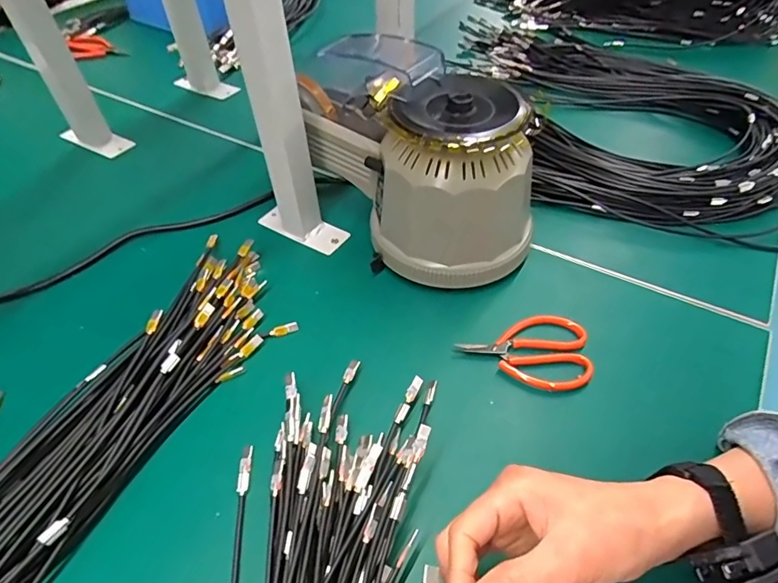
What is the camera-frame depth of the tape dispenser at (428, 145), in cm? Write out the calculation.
Opposite edges: (414, 39), (414, 282)
Physical size across the view ≈ 23.7 cm
Apparent size = 282 − 39 = 243 px
Focal length ≈ 480 px
Depth = focal length × physical size ÷ apparent size = 480 × 23.7 ÷ 243 = 46.8 cm
